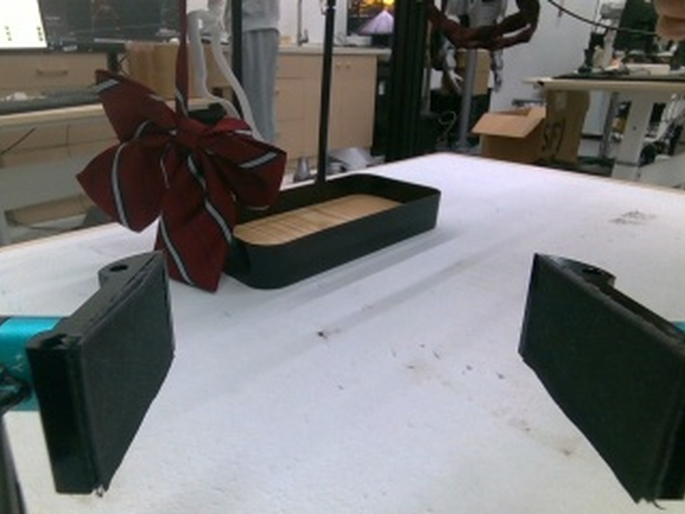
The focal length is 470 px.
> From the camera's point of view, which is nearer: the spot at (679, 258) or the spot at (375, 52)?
The spot at (679, 258)
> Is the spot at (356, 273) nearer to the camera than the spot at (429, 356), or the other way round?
The spot at (429, 356)
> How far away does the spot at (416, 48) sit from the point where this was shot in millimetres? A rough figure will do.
1533 mm
